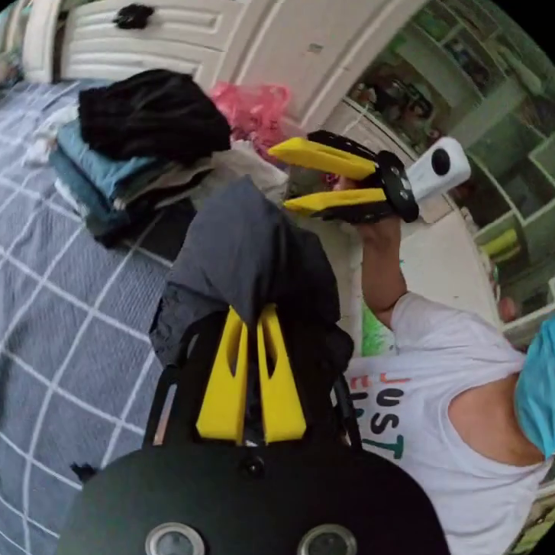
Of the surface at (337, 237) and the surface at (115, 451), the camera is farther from the surface at (337, 237).
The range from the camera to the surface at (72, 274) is 12.9 inches.
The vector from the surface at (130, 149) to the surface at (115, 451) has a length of 20.7 inches.
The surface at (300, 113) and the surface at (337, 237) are 44.2 inches apart.
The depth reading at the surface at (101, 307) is 13.4 inches.
